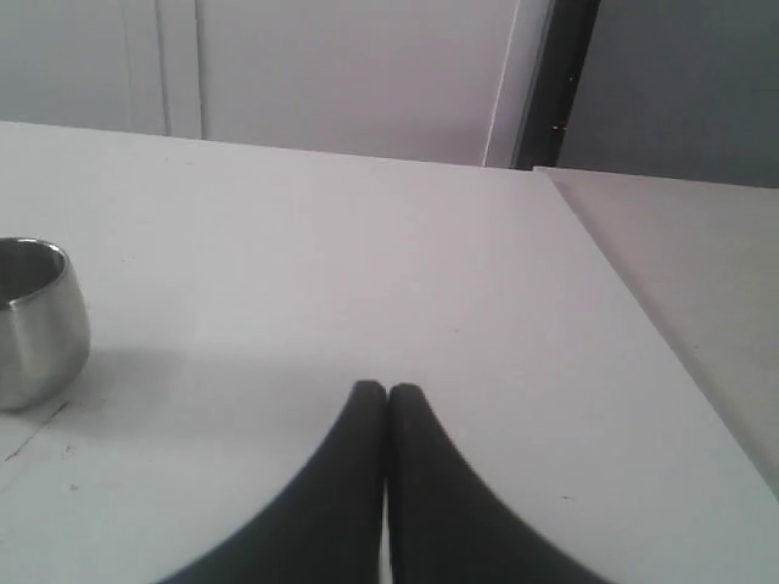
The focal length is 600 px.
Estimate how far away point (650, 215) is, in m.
0.72
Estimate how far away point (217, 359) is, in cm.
41.3
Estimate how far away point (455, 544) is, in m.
0.07
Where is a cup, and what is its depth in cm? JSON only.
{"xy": [37, 321], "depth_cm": 32.5}
